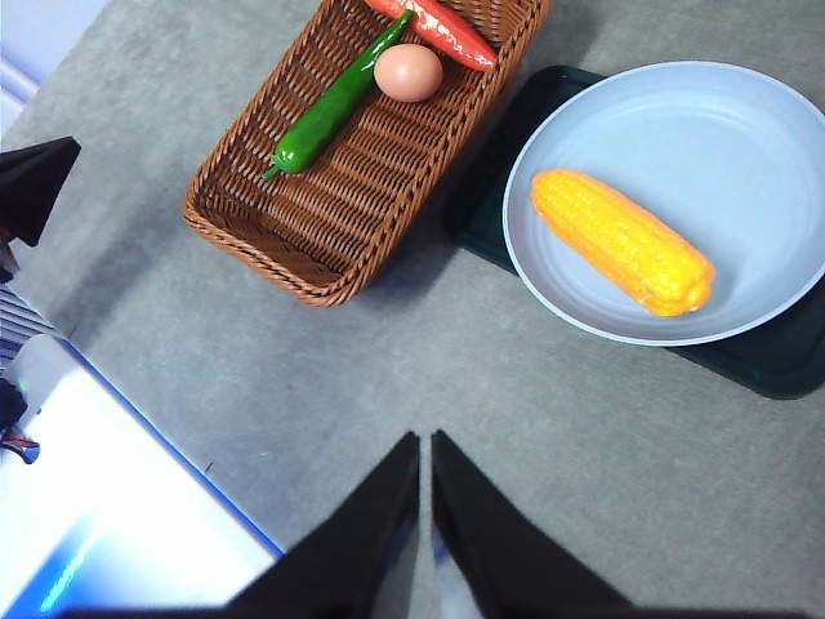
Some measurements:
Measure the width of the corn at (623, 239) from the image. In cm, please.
The corn at (623, 239) is approximately 4.4 cm in width.
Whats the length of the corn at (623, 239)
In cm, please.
The physical length of the corn at (623, 239) comes to roughly 13.2 cm.
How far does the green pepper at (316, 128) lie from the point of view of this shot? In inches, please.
In this image, the depth of the green pepper at (316, 128) is roughly 18.9 in.
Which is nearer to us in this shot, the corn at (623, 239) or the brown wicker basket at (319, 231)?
Measured from the camera, the closer of the corn at (623, 239) and the brown wicker basket at (319, 231) is the corn.
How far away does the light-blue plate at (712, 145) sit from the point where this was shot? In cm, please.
The light-blue plate at (712, 145) lies at roughly 38.4 cm from the camera.
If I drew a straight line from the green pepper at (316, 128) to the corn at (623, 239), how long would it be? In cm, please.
A string stretched from the green pepper at (316, 128) to the corn at (623, 239) would measure 27.1 cm.
